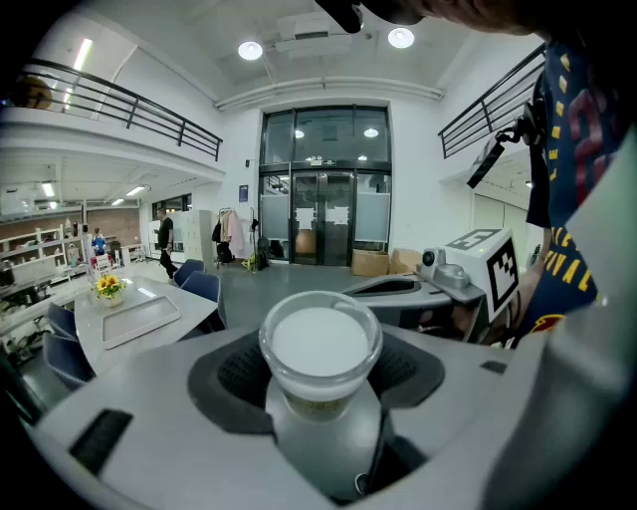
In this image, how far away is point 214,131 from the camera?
10.116 ft

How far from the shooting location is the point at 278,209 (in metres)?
3.896

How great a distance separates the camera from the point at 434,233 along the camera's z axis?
10.473 feet

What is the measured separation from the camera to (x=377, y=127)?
3215mm

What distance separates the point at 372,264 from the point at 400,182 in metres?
2.058

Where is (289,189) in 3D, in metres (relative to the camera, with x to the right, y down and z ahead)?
(-0.763, -1.650, 3.748)

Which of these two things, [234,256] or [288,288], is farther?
[234,256]

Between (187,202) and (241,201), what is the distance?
8.899 ft

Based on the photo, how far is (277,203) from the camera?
387.0cm

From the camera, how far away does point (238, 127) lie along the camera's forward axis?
3289 millimetres

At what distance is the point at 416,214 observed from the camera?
10.462 ft

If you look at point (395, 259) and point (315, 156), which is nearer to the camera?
point (395, 259)

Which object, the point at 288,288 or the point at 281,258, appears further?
the point at 281,258

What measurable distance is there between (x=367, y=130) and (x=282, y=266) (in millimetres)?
4314

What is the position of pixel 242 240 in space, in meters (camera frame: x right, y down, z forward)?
(-2.000, -0.312, 3.716)

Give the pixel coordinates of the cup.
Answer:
[321,343]

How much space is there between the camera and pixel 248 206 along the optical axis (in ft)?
12.069

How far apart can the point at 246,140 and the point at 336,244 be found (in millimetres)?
3825
